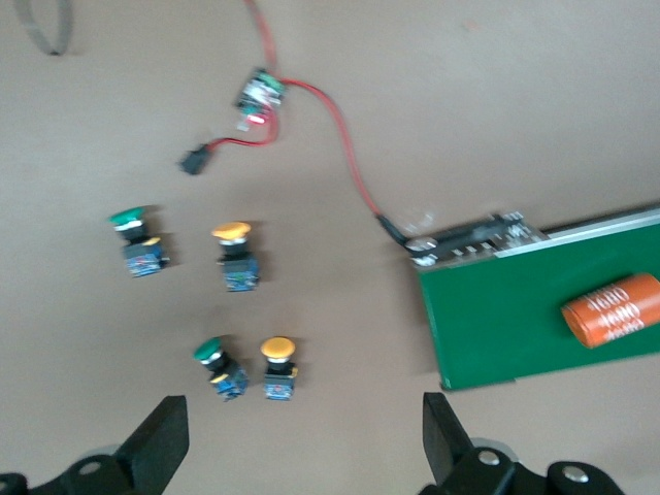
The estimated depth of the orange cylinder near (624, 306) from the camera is 15.1 in.
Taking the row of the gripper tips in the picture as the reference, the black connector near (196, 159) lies above it.
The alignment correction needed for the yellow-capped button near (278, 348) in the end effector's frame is 2.3 in left and 3.5 in down.
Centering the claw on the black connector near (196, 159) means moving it 5.6 in left and 5.5 in up.
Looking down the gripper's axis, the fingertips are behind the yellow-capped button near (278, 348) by 13.1 in.
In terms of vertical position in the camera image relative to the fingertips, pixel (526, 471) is further down.
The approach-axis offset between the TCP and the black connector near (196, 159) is 11.6 in.
